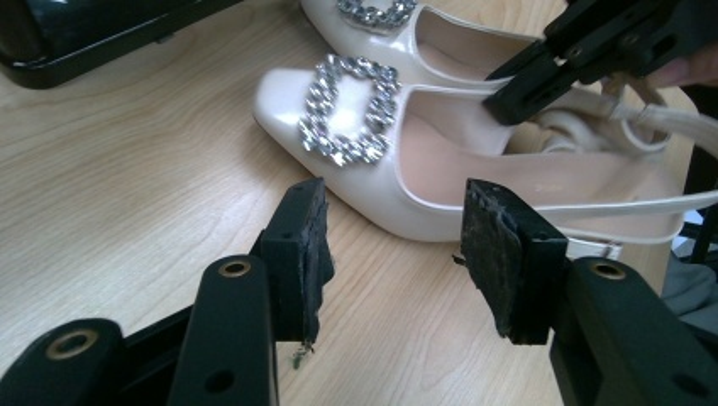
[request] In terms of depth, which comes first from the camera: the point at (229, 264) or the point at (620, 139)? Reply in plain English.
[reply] The point at (229, 264) is closest.
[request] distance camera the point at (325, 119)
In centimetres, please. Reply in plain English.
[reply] Its depth is about 17.5 cm.
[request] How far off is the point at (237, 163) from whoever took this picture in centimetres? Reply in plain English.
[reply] Somewhere near 18.9 cm.
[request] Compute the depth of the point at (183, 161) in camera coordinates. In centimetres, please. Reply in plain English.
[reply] It's 17.9 cm away.
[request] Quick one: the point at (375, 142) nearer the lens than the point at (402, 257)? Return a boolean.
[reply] true
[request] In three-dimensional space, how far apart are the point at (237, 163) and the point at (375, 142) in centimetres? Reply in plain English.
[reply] Close to 7.3 cm.
